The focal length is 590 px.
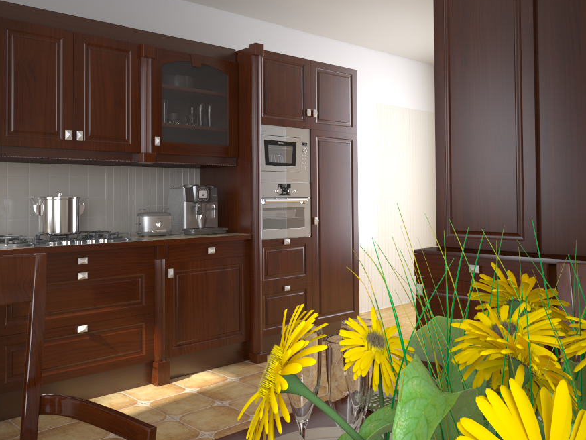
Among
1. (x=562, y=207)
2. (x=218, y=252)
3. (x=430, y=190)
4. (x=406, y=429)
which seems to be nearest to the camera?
(x=406, y=429)

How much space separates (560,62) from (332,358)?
2.27m

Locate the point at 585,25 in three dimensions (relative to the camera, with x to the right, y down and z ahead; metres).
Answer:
(1.18, -0.78, 2.32)

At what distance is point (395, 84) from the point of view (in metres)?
5.76

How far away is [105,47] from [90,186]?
895 mm

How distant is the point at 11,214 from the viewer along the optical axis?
134 inches

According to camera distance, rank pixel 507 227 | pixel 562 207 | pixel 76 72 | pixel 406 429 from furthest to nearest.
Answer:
pixel 76 72, pixel 507 227, pixel 562 207, pixel 406 429

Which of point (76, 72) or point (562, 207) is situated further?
point (76, 72)

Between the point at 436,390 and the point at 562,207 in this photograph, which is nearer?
the point at 436,390

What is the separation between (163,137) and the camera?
139 inches

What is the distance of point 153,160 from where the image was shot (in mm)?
3438

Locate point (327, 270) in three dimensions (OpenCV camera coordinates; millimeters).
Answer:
(252, 366, 4329)

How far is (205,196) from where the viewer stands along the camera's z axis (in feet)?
12.6

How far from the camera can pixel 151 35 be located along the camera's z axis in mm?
3475

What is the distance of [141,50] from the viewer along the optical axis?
340 cm

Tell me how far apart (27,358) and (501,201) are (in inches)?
81.9

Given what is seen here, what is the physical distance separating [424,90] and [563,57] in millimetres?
3765

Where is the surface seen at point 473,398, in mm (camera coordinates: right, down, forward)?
(93, 92, 311)

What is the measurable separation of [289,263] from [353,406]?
11.5 ft

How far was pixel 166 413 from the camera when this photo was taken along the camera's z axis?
295 centimetres

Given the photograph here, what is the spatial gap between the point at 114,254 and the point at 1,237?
0.61 m

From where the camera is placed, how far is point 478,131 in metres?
2.67

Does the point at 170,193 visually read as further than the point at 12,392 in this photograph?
Yes
